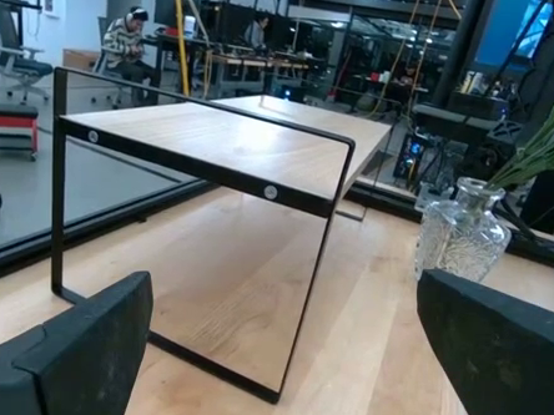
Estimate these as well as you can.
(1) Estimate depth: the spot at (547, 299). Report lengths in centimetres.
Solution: The depth is 51.3 centimetres.
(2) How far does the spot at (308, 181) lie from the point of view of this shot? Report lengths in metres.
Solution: I'd say 0.245 metres.
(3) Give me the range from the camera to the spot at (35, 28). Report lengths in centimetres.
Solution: The depth is 442.0 centimetres.
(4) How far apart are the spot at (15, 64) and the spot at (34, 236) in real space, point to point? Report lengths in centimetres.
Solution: About 402.9 centimetres.
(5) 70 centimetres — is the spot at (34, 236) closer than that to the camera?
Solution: yes
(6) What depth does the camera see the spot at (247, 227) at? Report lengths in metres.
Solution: Estimated at 0.519 metres.
